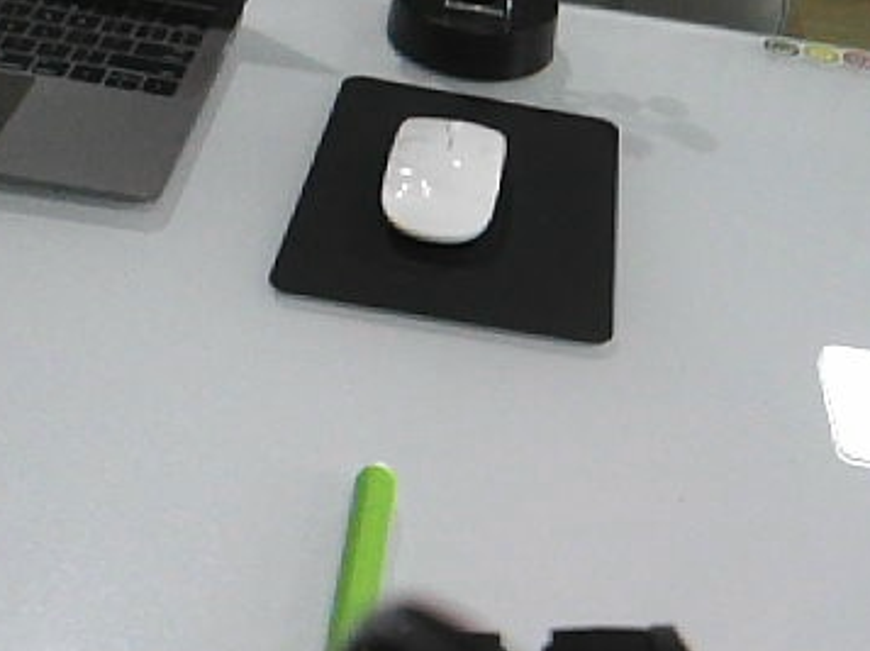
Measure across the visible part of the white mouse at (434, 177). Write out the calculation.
Real size ≈ 5.8 cm
Endpoints: (385, 167), (497, 192)
Size in the image = √((497 - 385)² + (192 - 167)²) = 115 px
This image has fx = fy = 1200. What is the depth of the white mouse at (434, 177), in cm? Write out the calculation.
Depth = focal length · real size / size in the image = 1200 · 5.8 / 115 = 60.5 cm
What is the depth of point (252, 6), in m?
0.750
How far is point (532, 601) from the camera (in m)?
0.453
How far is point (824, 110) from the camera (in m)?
0.763
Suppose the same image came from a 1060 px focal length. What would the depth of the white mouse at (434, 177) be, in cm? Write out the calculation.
Depth = focal length · real size / size in the image = 1060 · 5.8 / 115 = 53.5 cm
